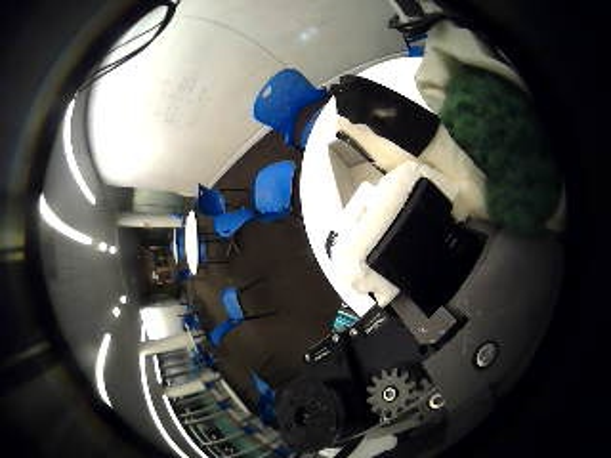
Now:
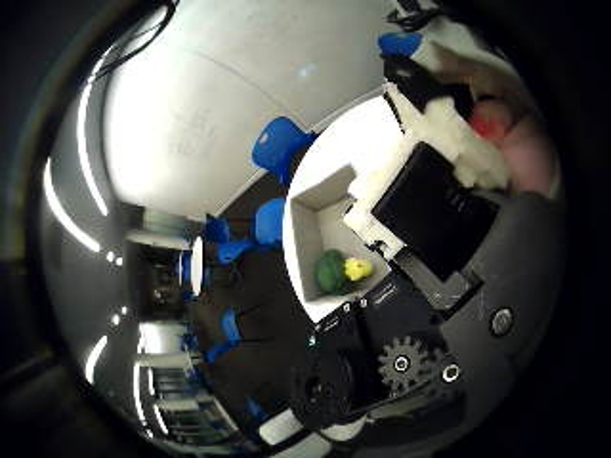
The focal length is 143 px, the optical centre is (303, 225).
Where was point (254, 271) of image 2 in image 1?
[254, 244]
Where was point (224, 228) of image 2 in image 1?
[218, 199]
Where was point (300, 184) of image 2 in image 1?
[323, 135]
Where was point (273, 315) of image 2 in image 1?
[277, 288]
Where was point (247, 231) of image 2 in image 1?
[244, 201]
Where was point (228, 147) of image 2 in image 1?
[220, 110]
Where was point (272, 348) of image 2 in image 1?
[276, 322]
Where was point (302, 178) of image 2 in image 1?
[325, 129]
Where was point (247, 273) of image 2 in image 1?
[246, 246]
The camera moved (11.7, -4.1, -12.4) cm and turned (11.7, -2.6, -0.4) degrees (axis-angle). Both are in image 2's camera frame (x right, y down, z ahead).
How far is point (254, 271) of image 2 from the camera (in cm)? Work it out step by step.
Match in image 1: (254, 244)
Lens distortion: small
Corrected for the turn = (254, 244) rotated by (-11.7, 2.6, 0.4) degrees = (259, 274)
Disparity in x = 259 − 254 = 5 px, too small to triangulate
Estimated depth ≈ 211.7 cm
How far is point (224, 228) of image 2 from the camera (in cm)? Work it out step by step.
Match in image 1: (218, 199)
Lens distortion: too large to triangulate
Estimated depth ≈ 183.2 cm
